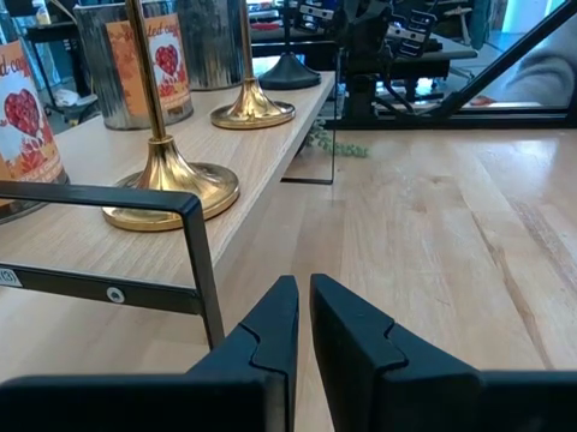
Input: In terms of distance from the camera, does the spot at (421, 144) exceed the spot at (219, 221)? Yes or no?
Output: Yes.
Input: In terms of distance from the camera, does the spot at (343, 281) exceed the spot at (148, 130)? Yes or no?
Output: Yes.
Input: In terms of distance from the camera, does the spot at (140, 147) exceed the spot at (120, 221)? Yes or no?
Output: Yes.
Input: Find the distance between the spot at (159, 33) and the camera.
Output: 27.9 cm.
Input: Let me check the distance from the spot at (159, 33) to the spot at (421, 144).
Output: 49.4 cm.
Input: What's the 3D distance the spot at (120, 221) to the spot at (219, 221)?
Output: 4.4 cm.
